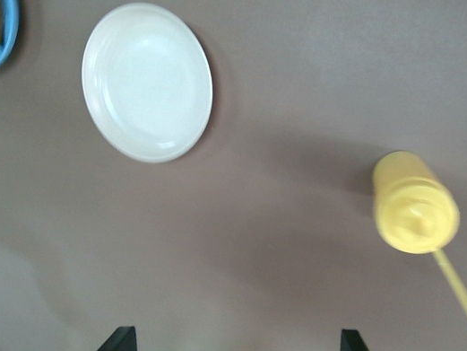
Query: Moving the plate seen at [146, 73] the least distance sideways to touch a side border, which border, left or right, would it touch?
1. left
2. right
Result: 1
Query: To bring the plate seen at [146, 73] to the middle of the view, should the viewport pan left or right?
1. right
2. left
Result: 2
